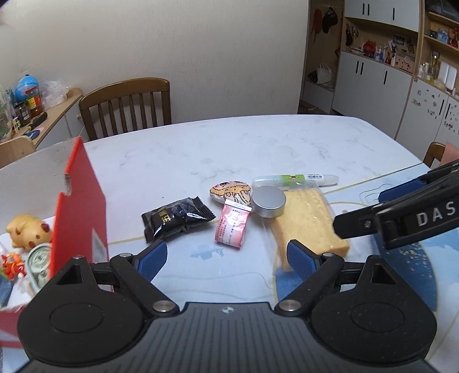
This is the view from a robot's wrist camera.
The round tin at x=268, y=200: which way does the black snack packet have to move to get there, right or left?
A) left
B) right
B)
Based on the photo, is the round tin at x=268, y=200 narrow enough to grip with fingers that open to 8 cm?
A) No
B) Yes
B)
